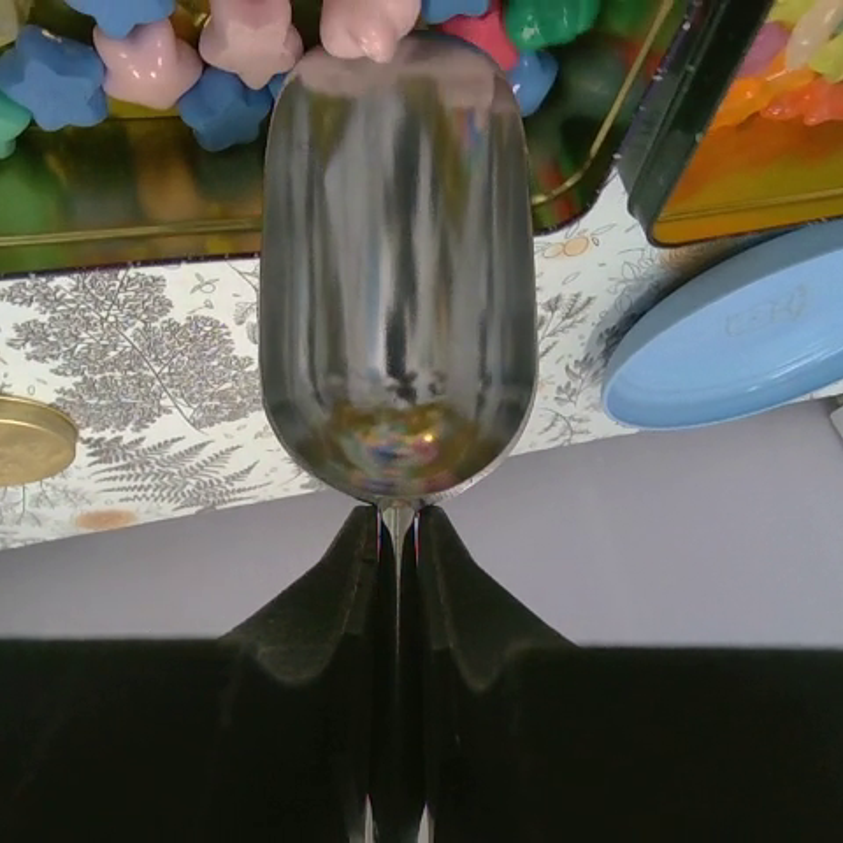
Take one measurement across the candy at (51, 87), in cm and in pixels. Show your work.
True size ~ 2.0 cm
Opposite edges: (30, 110), (90, 46)
Apparent size = sqrt((90 - 30)**2 + (110 - 46)**2) = 88 px
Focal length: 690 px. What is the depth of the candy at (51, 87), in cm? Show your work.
Distance from the camera = focal length * true size / apparent size = 690 * 2.0 / 88 = 15.7 cm
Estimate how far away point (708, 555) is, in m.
0.554
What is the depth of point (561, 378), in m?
0.415
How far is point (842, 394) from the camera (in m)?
0.598
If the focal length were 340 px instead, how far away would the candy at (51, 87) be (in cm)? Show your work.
Distance from the camera = focal length * true size / apparent size = 340 * 2.0 / 88 = 7.7 cm
